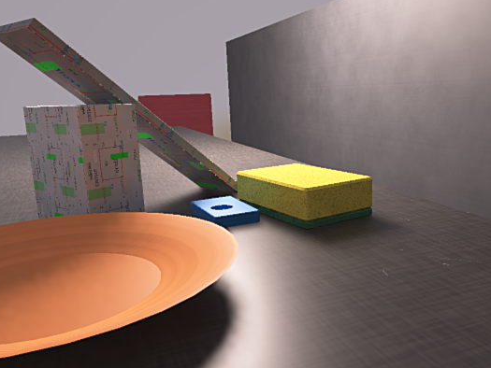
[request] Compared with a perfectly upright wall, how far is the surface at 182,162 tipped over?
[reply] 52°
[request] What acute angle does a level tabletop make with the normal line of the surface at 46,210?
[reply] 0°
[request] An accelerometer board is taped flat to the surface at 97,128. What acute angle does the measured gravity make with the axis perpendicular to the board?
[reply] 90°
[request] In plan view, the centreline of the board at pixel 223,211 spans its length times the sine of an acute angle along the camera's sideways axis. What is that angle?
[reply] 22°
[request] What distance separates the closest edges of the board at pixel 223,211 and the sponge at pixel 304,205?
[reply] 0.7 cm
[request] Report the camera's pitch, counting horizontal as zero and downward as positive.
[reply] 11°
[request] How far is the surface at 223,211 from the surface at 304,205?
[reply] 7.3 cm
